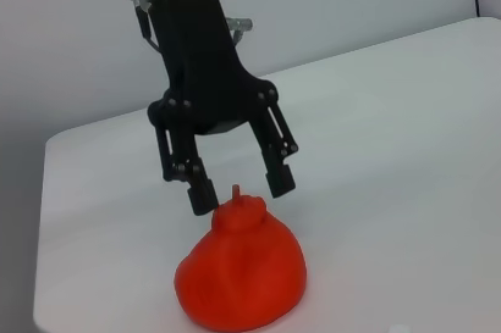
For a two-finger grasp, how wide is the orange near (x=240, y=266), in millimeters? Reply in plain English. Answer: The orange near (x=240, y=266) is roughly 74 mm across.
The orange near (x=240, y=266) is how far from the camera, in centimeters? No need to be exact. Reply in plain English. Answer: Seen from the camera, the orange near (x=240, y=266) lies at a depth of 46 cm.
